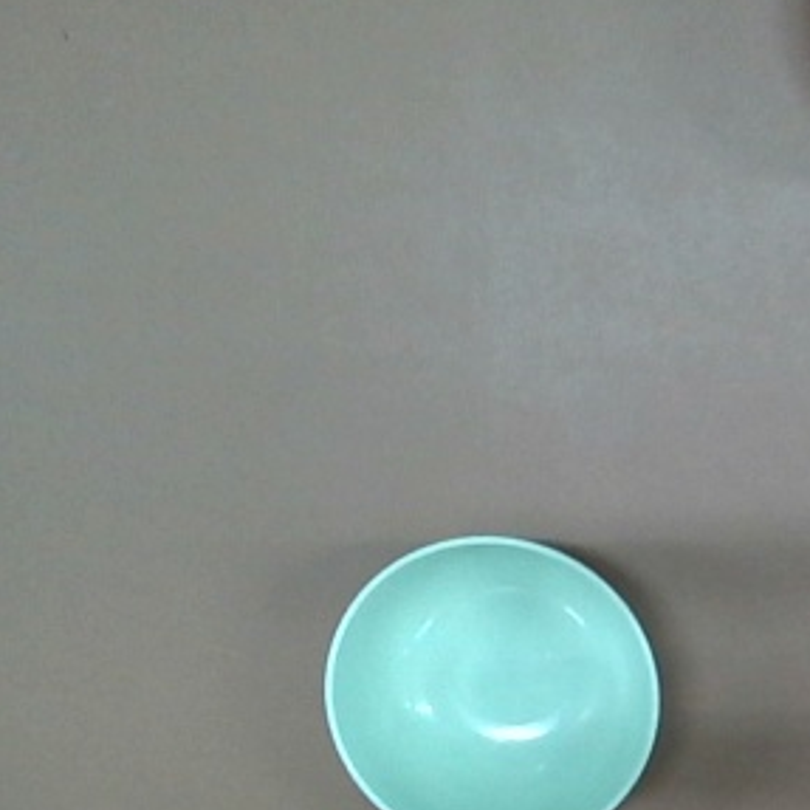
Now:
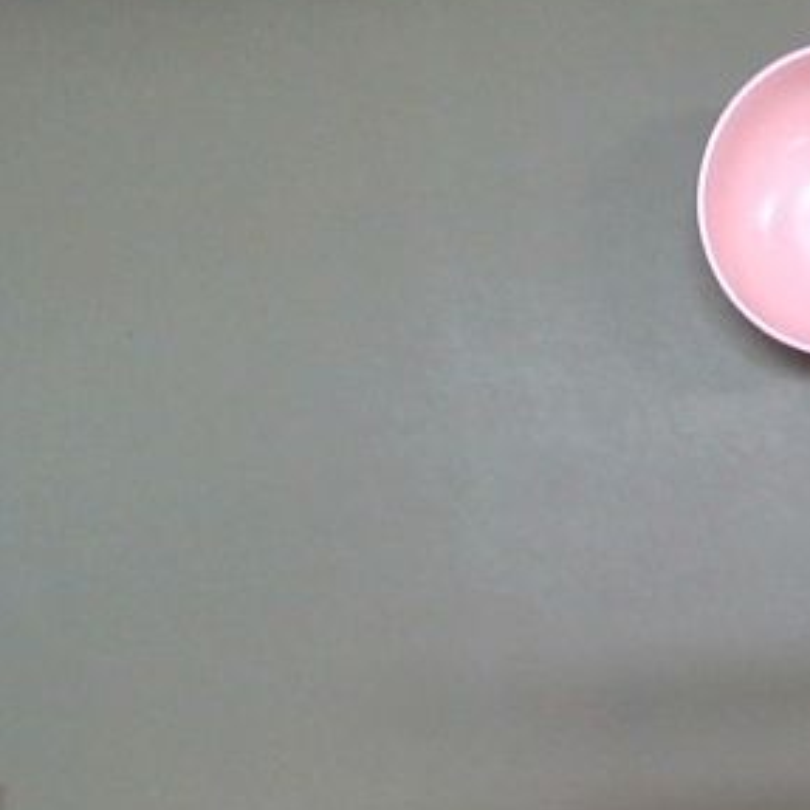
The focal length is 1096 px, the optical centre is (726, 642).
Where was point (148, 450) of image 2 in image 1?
[90, 189]
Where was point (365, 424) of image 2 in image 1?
[364, 181]
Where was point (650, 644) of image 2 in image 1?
[691, 478]
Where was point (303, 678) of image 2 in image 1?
[276, 488]
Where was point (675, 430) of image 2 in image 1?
[743, 221]
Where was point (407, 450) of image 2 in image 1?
[415, 217]
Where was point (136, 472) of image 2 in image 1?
[76, 217]
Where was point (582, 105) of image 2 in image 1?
out of view
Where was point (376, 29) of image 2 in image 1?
out of view
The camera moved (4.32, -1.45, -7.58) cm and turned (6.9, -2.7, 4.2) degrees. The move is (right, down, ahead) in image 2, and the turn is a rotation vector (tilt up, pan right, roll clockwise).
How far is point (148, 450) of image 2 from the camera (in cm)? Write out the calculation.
Same point in image 1: (90, 189)
Lens distortion: too large to triangulate
Estimated depth ≈ 55.4 cm
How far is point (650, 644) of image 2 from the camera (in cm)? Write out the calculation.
Same point in image 1: (691, 478)
Lens distortion: small
With the camera's turn undone = (691, 478) rotated by (-6.9, 2.7, -4.2) degrees = (736, 612)
Disparity in x = 736 - 650 = 86 px
Pixels from centre = 736 - 726 = 10 px
Depth = (focal length · move right - pixels from centre · move ahead) / disparity = (1096 · 4.32 - 10 · (-7.58)) / 86 = (4734.72 - (-75.8)) / 86 = 4810.52 / 86 = 55.9 cm
